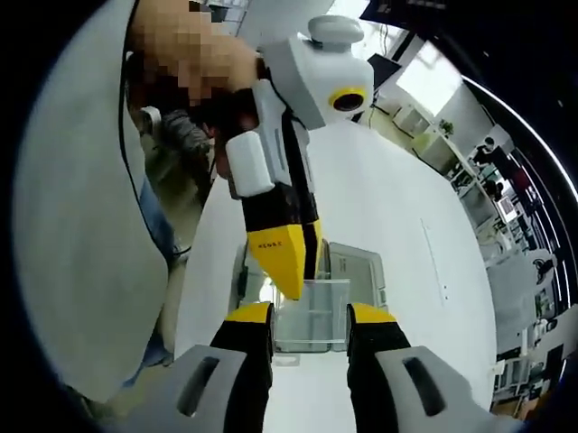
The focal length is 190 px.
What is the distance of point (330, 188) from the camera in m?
0.422

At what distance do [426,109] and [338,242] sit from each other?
5116mm

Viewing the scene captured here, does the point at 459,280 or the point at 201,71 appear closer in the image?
the point at 201,71

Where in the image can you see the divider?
(312, 311)

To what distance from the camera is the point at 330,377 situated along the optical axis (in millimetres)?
209

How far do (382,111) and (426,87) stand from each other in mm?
1413

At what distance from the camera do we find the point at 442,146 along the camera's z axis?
2.837 metres

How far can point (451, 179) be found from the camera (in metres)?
3.101

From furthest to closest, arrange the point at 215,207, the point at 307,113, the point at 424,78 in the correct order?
the point at 424,78 > the point at 215,207 > the point at 307,113

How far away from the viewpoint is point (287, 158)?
0.137m

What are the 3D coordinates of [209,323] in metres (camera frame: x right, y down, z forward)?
(-0.120, 0.134, 0.199)

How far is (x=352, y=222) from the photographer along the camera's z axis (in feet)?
1.282

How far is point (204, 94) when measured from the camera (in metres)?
0.106

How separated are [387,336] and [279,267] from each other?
0.233 ft

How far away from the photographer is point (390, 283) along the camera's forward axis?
343 mm

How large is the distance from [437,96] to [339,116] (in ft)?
17.222

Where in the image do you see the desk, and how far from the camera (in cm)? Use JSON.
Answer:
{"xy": [397, 225], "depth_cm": 45.0}

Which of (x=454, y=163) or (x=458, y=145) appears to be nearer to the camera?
(x=454, y=163)

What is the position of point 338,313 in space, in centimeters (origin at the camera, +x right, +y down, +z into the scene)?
(2.5, 6.5, 12.0)
